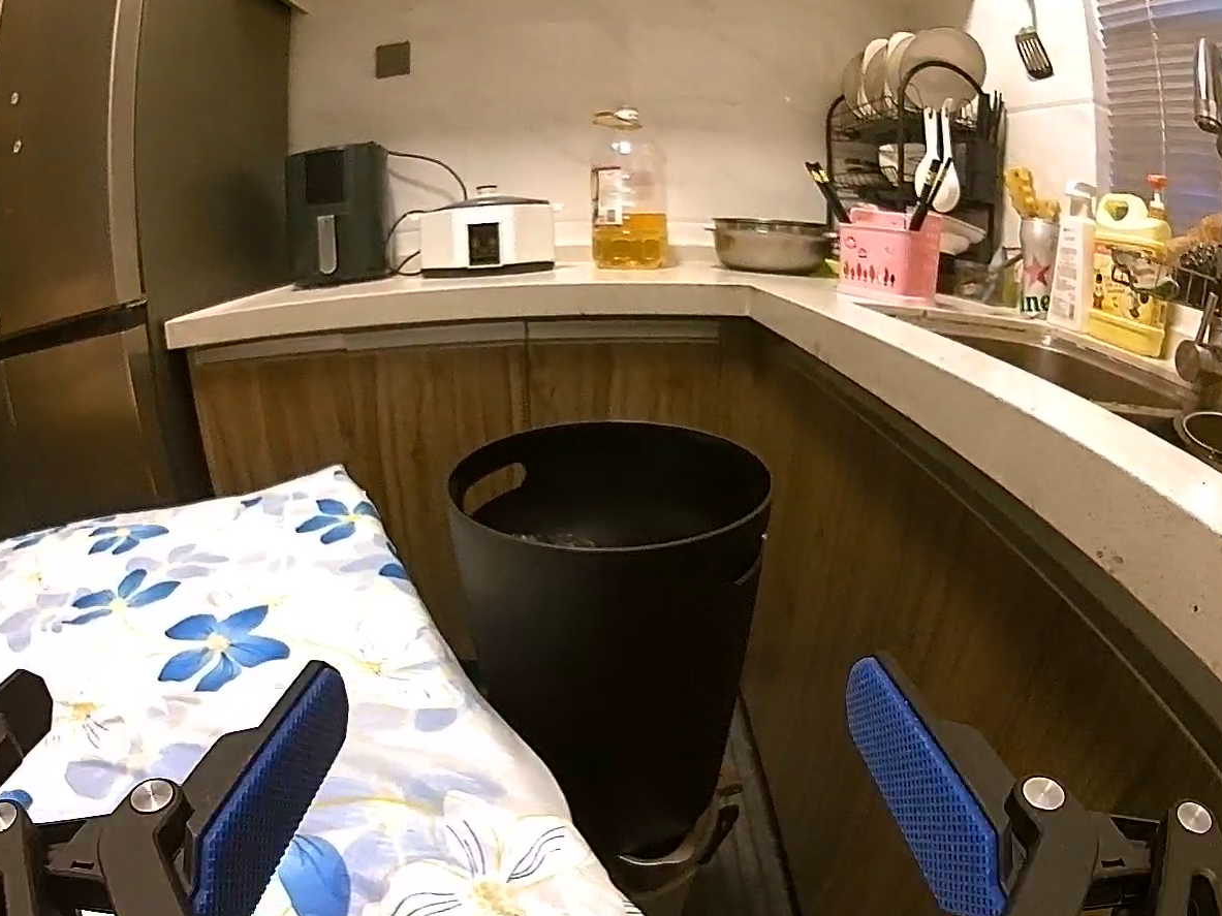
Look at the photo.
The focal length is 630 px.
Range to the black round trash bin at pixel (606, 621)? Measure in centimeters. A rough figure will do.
35
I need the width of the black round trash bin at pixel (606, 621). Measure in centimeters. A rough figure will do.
18
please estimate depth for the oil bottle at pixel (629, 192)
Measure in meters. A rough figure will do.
1.15
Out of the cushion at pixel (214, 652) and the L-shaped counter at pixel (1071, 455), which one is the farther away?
cushion
